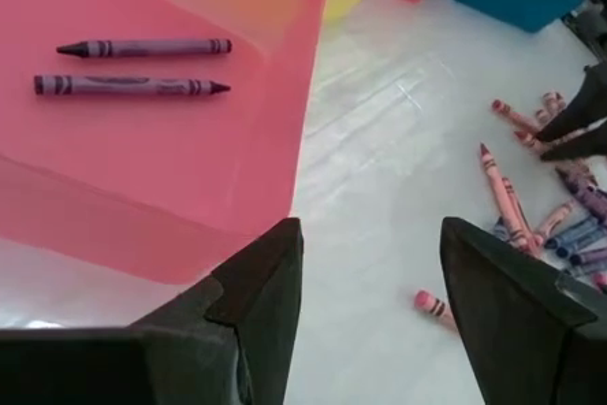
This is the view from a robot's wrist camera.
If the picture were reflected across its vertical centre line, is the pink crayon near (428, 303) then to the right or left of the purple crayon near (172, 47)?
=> left
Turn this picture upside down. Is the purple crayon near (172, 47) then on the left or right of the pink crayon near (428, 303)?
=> right
